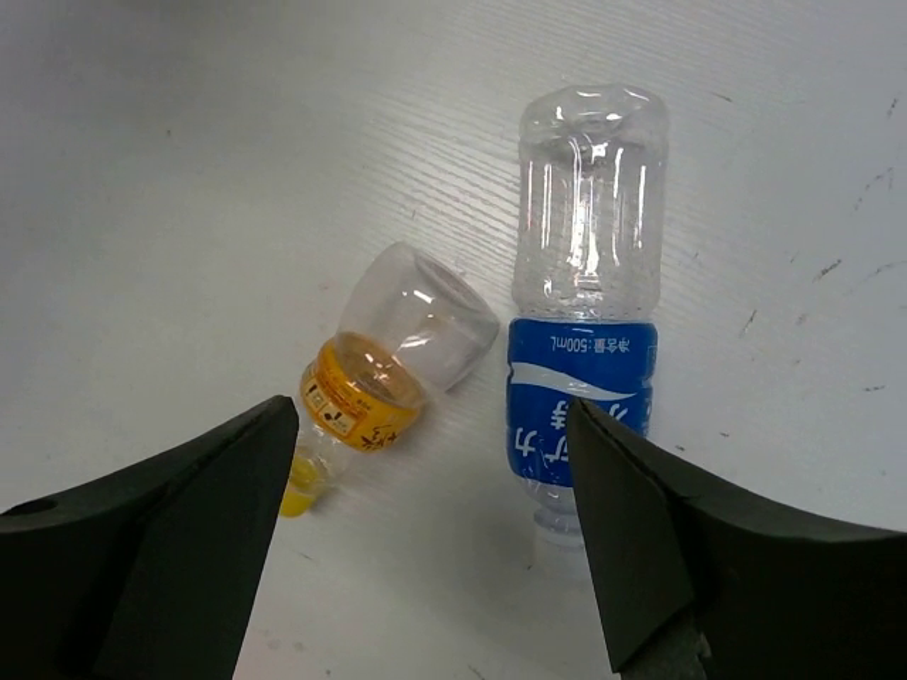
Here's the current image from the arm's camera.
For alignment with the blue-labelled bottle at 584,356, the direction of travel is right.
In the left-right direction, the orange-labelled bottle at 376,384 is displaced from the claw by 28 mm to the left.
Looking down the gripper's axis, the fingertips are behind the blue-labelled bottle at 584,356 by 56 mm.
